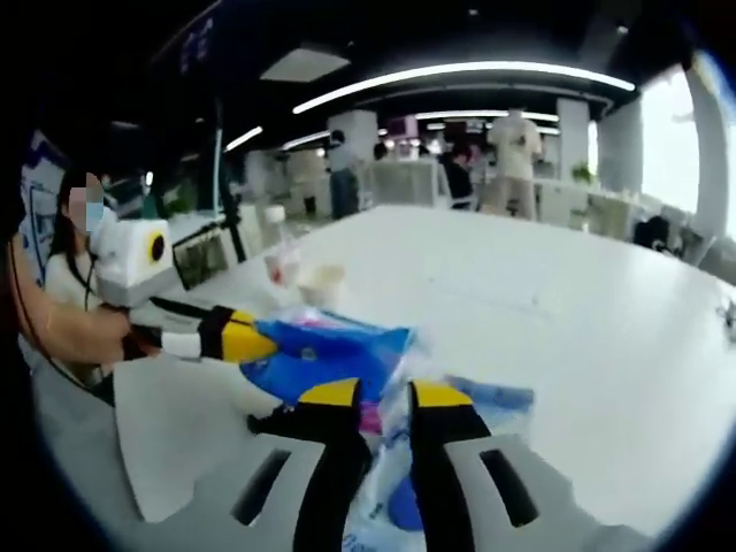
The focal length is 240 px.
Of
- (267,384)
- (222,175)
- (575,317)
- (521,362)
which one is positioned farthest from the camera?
(222,175)

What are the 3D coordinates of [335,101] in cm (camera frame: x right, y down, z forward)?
(-103.1, -408.9, 465.6)

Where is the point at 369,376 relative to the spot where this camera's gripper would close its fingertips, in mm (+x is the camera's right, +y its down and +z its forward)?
(-17, 7, 12)

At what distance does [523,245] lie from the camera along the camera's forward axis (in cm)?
56.9

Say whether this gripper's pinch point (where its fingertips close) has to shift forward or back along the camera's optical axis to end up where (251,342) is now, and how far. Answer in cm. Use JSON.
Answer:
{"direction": "forward", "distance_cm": 3.3}

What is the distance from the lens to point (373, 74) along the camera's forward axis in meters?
3.300

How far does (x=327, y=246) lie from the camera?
2.209 ft

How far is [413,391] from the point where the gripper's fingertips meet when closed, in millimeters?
28

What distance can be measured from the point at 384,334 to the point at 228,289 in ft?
1.611

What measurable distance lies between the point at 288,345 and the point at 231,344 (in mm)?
44

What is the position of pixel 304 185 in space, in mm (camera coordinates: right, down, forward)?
(-1580, -1886, 4768)

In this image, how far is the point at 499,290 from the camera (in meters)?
0.395

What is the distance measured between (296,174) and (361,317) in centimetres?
578.3

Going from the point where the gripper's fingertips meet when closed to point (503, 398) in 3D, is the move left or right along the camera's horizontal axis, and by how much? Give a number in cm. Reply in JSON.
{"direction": "right", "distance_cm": 10.7}

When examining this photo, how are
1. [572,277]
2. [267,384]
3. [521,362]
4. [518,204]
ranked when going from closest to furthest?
[267,384], [521,362], [572,277], [518,204]

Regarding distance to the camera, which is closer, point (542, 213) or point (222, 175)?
point (222, 175)

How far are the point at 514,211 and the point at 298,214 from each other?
4243 millimetres

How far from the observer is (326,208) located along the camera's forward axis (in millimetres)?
4608

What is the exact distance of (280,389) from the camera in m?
0.146

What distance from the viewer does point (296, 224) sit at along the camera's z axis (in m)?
4.258

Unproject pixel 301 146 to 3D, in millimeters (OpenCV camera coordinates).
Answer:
(-1893, -3154, 5212)

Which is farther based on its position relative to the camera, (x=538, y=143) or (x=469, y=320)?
(x=538, y=143)

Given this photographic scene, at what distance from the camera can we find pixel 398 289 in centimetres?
43.6

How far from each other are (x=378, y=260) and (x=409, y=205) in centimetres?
113.7

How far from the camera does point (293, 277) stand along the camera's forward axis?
35.4 centimetres

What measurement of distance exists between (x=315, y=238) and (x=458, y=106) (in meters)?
5.609

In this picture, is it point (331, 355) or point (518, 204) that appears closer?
point (331, 355)
